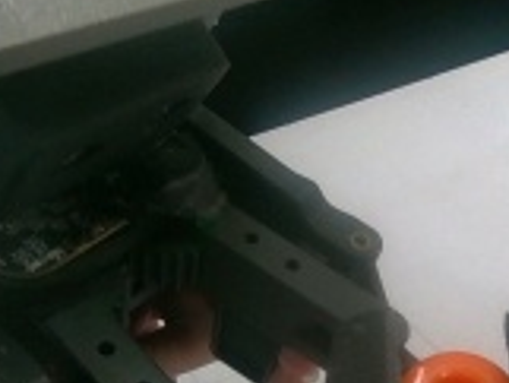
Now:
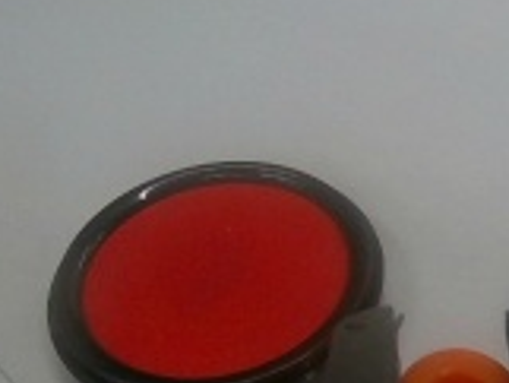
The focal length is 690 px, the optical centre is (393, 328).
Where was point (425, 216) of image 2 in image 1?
out of view
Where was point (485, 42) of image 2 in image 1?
out of view
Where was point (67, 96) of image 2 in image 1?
out of view
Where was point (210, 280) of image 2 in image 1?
out of view
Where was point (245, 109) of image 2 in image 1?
out of view
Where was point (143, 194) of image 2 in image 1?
out of view
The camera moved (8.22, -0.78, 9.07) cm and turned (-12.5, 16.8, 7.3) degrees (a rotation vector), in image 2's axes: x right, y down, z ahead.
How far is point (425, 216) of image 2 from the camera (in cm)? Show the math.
Match in image 1: out of view, so can't triangulate
Depth ~ 17.0 cm
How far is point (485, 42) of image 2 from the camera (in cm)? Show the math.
Match in image 1: out of view, so can't triangulate
Depth ~ 21.8 cm
